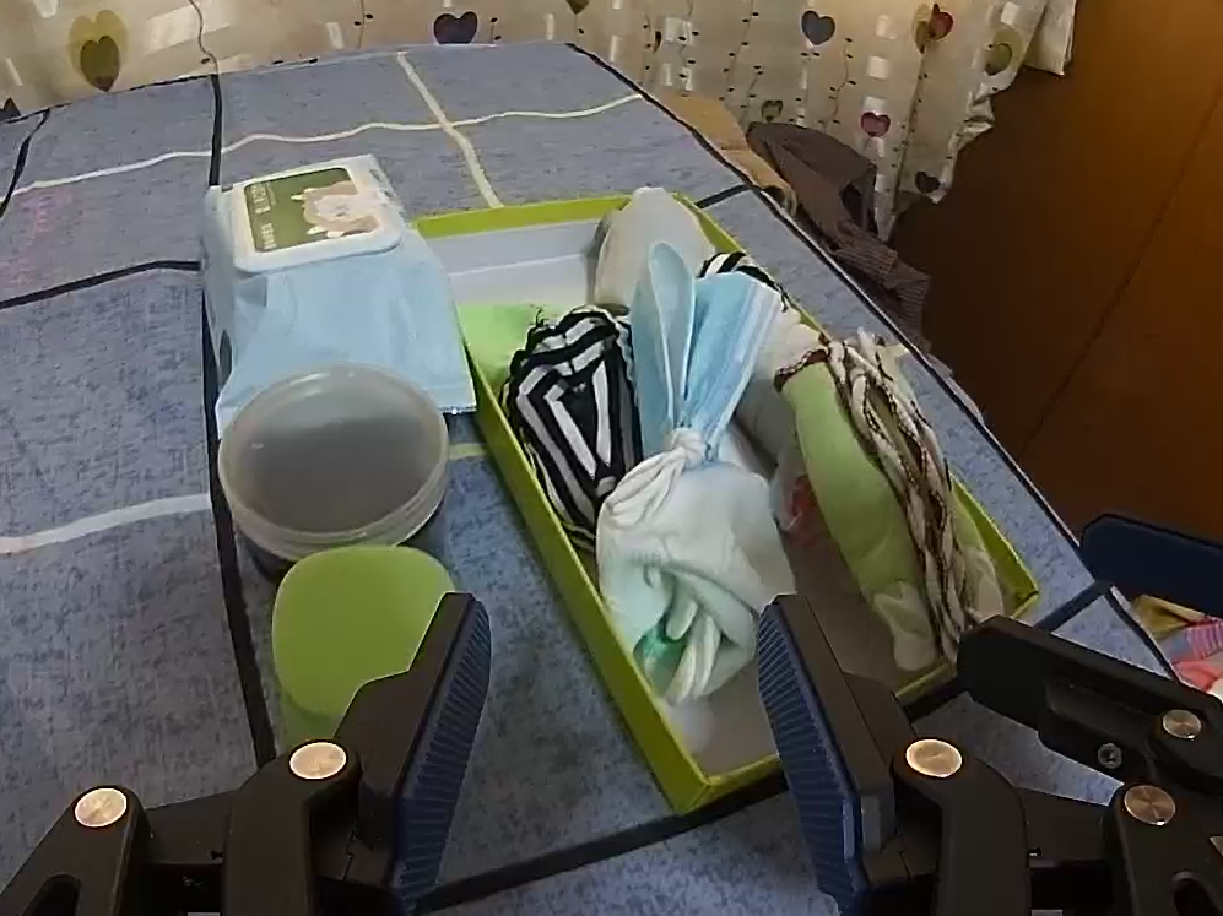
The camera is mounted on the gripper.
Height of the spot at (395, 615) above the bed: 5.7 cm
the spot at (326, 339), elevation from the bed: 5.0 cm
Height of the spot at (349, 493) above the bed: 5.4 cm
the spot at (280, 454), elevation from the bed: 5.5 cm
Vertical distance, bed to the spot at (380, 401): 5.5 cm
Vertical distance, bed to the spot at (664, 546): 4.8 cm
